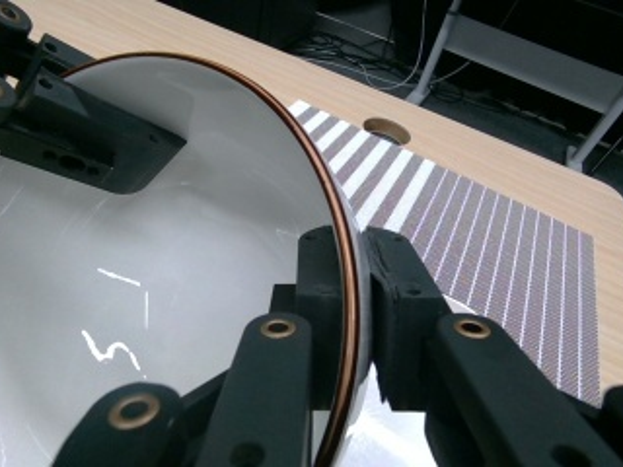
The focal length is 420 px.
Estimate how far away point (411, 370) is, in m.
0.071
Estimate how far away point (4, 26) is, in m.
0.103
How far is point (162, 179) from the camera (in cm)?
11.8
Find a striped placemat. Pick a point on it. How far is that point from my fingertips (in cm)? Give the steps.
Where the fingertips would meet: at (346, 257), depth ≈ 11.2 cm
Striped placemat: at (509, 259), depth ≈ 32.3 cm
Forward = object depth - fingertip depth = 32.3 - 11.2 = 21.1 cm
Right of the fingertips ≈ 14.1 cm
Down from the fingertips ≈ 1.4 cm
Total distance = √(forward² + right² + down²) = √(21.1² + 14.1² + 1.4²) = 25.4 cm
